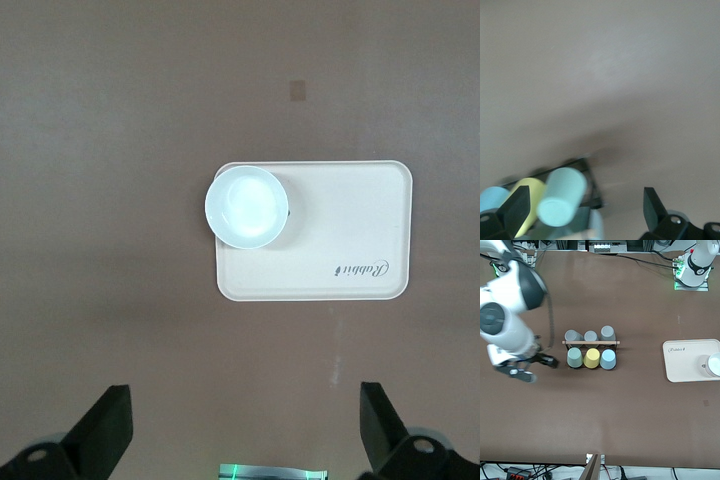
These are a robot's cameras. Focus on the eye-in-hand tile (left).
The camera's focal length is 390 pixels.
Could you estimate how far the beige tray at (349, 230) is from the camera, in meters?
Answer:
From the viewpoint of this photo, the beige tray at (349, 230) is 0.600 m away.
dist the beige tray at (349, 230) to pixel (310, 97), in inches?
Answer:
Taking depth into account, the beige tray at (349, 230) and pixel (310, 97) are 8.3 in apart.
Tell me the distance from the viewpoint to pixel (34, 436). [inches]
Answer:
The camera sees pixel (34, 436) at a depth of 27.6 in.
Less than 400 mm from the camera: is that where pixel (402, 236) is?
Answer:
No
